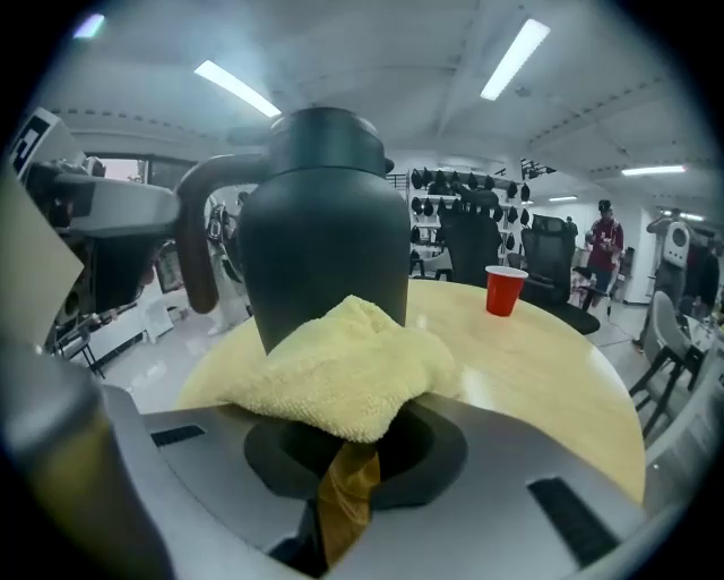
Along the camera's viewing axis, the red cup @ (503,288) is 0.22 metres out.
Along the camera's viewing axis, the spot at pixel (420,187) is 2.19 metres out.
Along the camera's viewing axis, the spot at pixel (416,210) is 2.30 metres out.
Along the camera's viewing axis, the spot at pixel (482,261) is 0.92 metres out.
